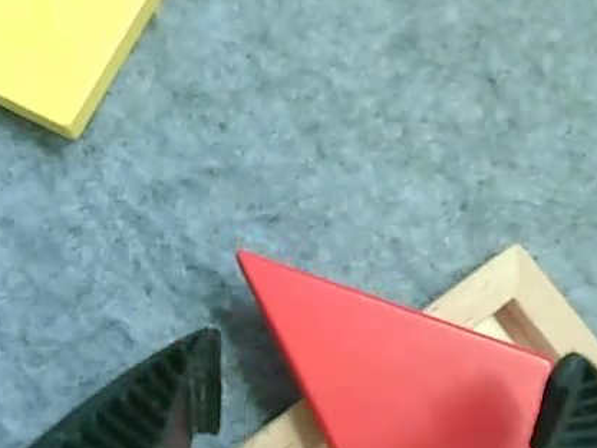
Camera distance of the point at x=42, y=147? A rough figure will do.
16 cm
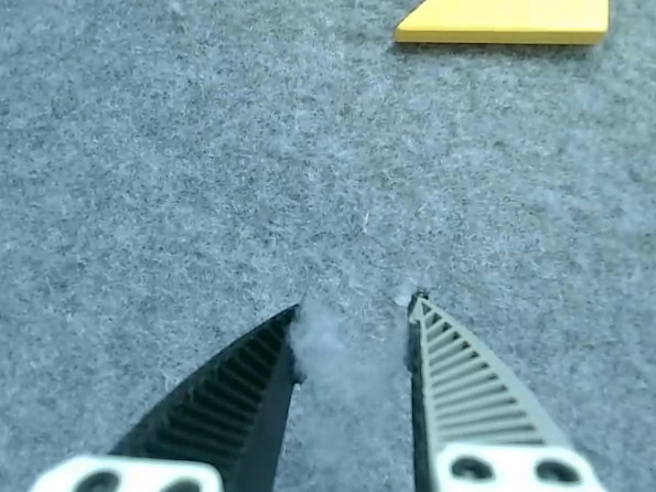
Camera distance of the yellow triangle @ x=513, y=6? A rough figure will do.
16 cm
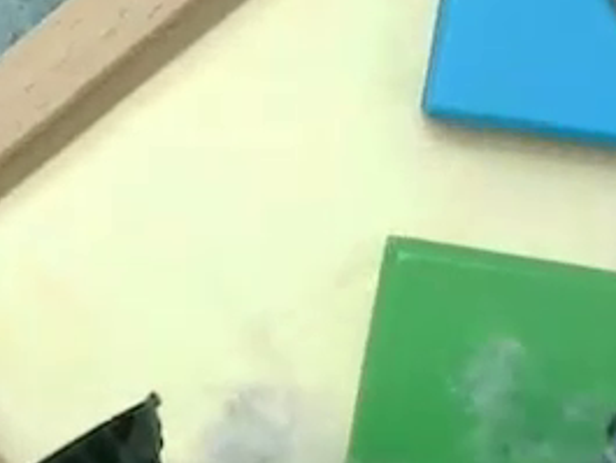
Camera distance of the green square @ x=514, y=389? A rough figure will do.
13 cm
